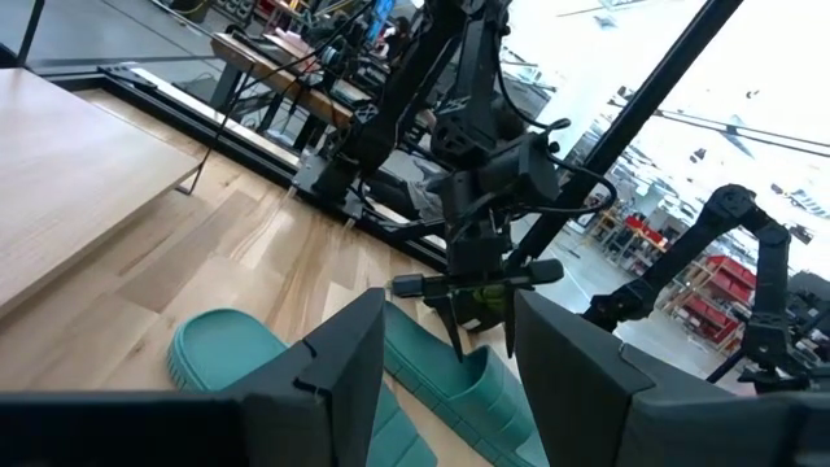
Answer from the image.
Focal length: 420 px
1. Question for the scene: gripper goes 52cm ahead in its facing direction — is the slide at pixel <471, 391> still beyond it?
no
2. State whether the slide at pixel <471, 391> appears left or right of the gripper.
Going by the photo, right.
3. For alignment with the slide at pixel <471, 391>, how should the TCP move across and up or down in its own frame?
Move the gripper 4.4cm to the right and 24.0cm down.
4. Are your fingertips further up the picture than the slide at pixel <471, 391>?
Yes.
